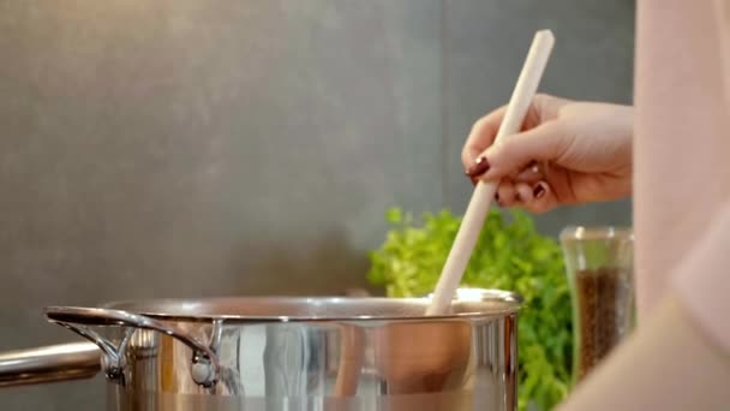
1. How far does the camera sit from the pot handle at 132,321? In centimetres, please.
Approximately 81.6 centimetres.
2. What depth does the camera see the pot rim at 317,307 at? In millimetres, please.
Roughly 986 millimetres from the viewpoint.
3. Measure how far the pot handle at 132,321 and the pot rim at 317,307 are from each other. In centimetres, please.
19.3 centimetres or so.
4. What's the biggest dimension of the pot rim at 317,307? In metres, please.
About 0.250 metres.
